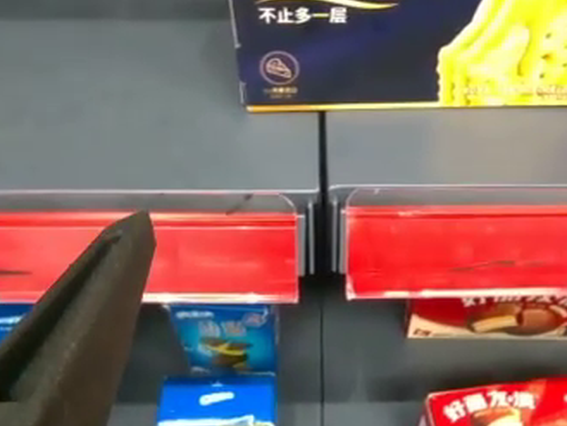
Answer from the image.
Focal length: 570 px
| closer to camera (the spot at pixel [43, 125] vs the spot at pixel [78, 404]) | the spot at pixel [78, 404] |
| more distant: the spot at pixel [364, 28] or the spot at pixel [16, 90] | the spot at pixel [16, 90] |
| the spot at pixel [536, 256] camera depth | 22.7 cm |
| the spot at pixel [424, 183] distance from viewpoint | 23.1 cm |
| camera depth of the spot at pixel [286, 176] | 23.9 cm |
